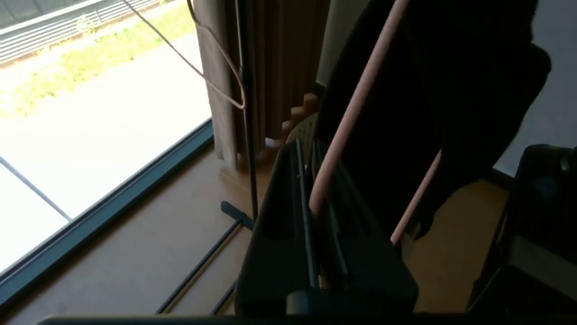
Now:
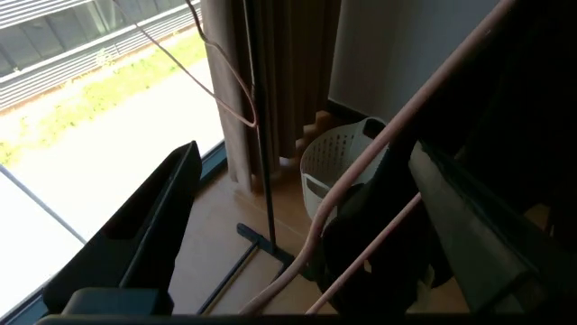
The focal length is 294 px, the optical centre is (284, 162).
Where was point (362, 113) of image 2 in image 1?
hidden
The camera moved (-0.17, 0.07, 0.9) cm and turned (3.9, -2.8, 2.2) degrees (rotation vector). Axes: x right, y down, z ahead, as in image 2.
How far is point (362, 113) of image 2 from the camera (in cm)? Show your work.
Same point in image 1: hidden, so can't triangulate
Depth ≈ 175.3 cm
